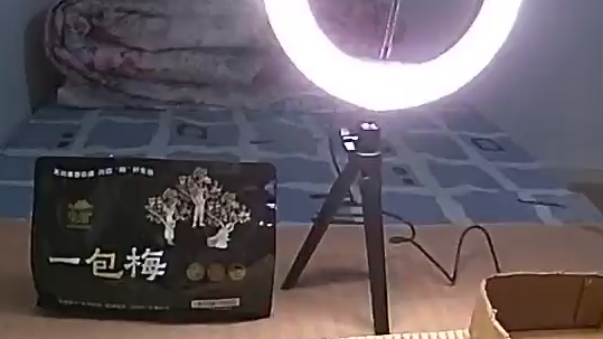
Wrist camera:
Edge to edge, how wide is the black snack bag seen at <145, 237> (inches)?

6.0 in

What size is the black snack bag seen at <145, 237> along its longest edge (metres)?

0.234 m

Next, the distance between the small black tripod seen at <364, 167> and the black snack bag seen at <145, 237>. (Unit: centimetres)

21.9 cm

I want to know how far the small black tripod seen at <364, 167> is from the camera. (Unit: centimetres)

65.7 cm

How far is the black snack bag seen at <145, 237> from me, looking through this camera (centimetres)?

65.2 cm

